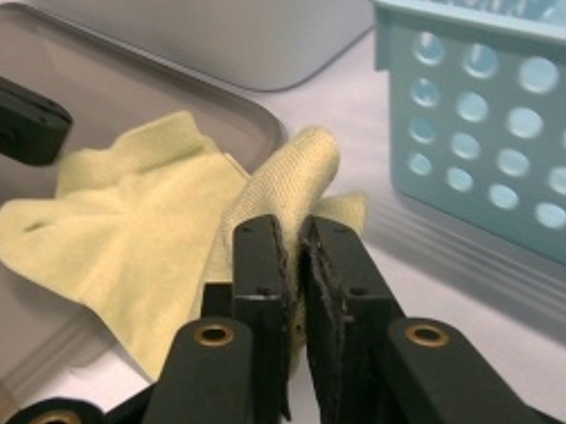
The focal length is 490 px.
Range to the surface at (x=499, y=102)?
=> 14.3 centimetres.
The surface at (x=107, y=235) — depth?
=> 18.2 centimetres.
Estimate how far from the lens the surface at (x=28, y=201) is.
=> 19.0 centimetres.
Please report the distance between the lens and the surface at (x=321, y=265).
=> 8.9 centimetres.
